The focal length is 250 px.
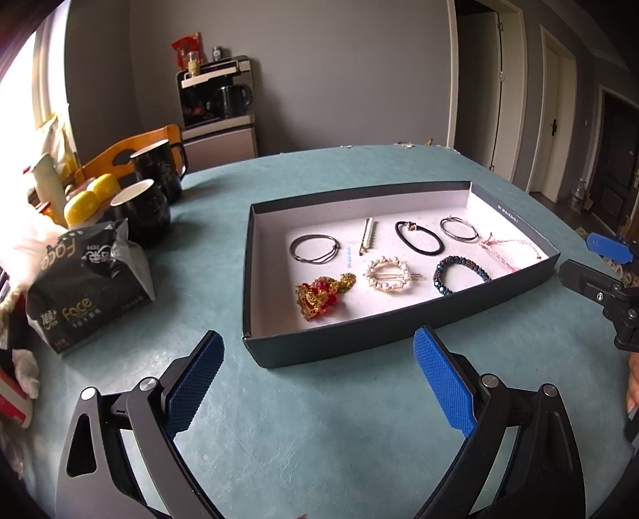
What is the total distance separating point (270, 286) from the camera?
0.212m

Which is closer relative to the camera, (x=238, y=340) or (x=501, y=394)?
(x=501, y=394)

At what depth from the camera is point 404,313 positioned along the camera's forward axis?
0.455 feet

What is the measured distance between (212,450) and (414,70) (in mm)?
1789

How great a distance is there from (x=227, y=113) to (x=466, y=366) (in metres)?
1.317

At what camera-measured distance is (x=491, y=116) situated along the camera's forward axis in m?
1.617

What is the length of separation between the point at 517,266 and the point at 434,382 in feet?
0.697

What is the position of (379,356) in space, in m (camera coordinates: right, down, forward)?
(0.041, 0.063, 0.157)

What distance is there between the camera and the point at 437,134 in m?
1.407

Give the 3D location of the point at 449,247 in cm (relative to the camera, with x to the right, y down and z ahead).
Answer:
(13.9, -1.9, 23.6)

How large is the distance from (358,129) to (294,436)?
154.6 centimetres

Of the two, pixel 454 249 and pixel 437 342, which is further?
pixel 454 249

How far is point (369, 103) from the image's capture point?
123.0 cm

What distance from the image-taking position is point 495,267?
208 mm

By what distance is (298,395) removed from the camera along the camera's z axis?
140mm

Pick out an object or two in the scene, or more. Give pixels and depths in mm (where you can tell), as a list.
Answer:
- black hair tie (419, 238)
- silver bangle (458, 228)
- teal table (319, 438): 117 mm
- dark shallow box (319, 351): 148 mm
- wooden chair (131, 150): 523 mm
- grey bangle (314, 248)

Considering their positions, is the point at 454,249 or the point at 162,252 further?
the point at 162,252

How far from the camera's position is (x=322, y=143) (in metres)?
1.355
